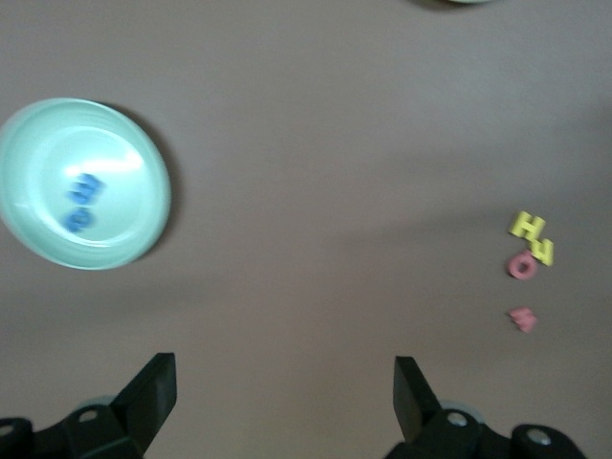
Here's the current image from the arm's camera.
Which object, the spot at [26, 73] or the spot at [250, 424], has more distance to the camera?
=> The spot at [250, 424]
